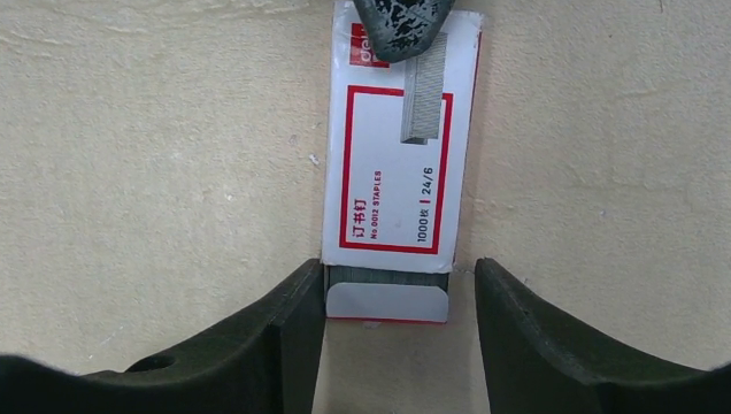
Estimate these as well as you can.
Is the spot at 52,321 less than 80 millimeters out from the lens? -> no
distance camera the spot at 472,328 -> ~15.7 centimeters
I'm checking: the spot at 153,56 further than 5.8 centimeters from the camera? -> yes
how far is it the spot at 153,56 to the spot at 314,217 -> ~6.3 centimeters
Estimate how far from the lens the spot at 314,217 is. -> ~15.1 centimeters
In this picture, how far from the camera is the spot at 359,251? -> ~13.7 centimeters
